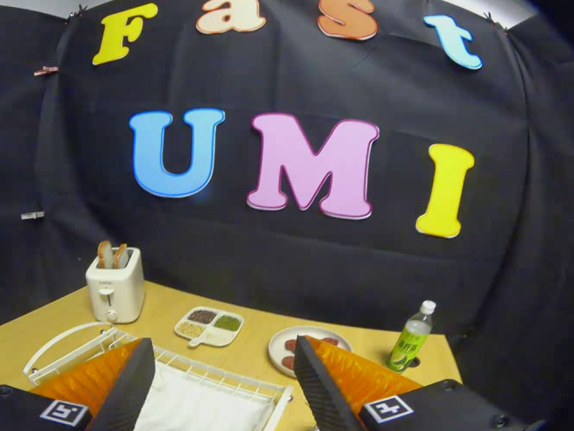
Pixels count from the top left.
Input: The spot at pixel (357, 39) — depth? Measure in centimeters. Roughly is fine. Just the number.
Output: 72
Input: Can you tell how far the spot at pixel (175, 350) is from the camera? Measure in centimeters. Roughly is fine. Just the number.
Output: 54
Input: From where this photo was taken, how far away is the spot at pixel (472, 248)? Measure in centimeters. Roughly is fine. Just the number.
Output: 79
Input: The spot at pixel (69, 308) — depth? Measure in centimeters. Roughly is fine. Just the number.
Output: 58
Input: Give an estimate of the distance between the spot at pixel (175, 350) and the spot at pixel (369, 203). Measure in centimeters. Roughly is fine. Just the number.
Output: 67
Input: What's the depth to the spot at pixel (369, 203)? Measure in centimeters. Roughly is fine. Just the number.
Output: 80
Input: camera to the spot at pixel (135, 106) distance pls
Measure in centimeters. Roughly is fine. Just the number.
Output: 80
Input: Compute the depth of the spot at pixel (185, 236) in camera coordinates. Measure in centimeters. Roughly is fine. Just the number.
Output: 86
